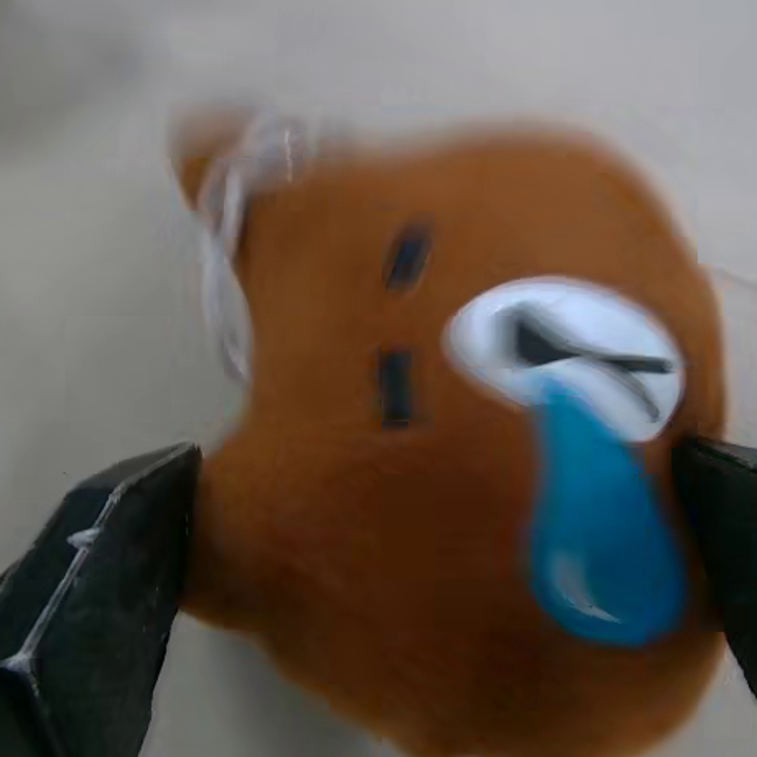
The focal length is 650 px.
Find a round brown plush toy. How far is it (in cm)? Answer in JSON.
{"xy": [369, 497], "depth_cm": 8.3}
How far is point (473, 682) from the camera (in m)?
0.08
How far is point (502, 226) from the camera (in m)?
0.10
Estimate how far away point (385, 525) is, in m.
0.08
